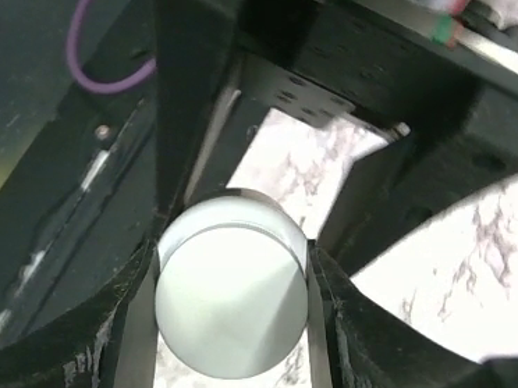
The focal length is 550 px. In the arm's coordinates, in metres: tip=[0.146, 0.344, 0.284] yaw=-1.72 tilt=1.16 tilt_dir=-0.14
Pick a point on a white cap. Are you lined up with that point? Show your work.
White cap: pixel (233, 301)
Spot straight below the gripper: (234, 264)
Gap right in the image: about 0.000 m
Gap up in the image: about -0.010 m
Image right, in the arm's axes = (cos(yaw), sin(yaw)) = (cos(-1.72), sin(-1.72)) = (-0.149, -0.989)
Image up, in the arm's axes = (-sin(yaw), cos(yaw)) = (0.989, -0.149)
Move = gap right * image right + gap up * image up = 0.000 * (-0.149, -0.989) + (-0.010) * (0.989, -0.149) = (-0.010, 0.001) m
New position = tip + move = (0.146, 0.344) + (-0.010, 0.001) = (0.136, 0.345) m
Length of the move = sqrt((-0.010)^2 + 0.001^2) = 0.010 m
Lined up (within 0.02 m)? 0.010 < 0.02, so yes
